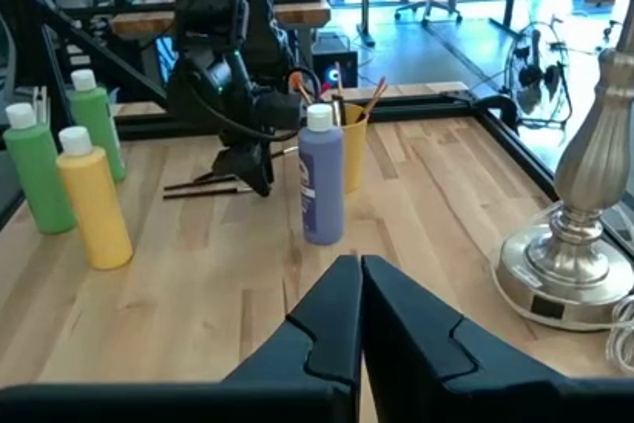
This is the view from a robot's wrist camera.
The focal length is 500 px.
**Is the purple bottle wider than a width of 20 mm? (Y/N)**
Y

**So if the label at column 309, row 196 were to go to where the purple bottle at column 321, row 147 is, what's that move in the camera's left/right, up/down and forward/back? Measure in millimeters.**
14 to the right, then 51 up, then 42 back

